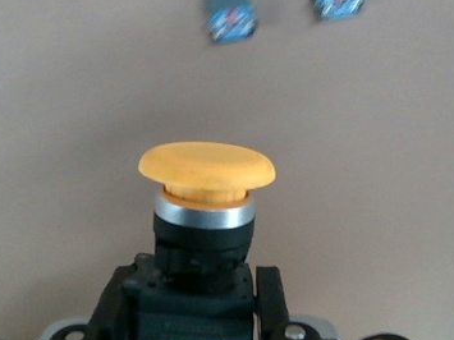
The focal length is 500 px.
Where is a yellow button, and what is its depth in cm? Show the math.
Pixel: (198, 173)
Opposite edges: (142, 173), (274, 173)
Size in the image = 274 - 142 = 132 px
Actual size ≈ 3.9 cm
Depth = focal length · actual size / size in the image = 500 · 3.9 / 132 = 14.8 cm
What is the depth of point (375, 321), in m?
0.504
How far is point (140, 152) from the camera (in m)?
0.456
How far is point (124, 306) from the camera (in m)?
0.136
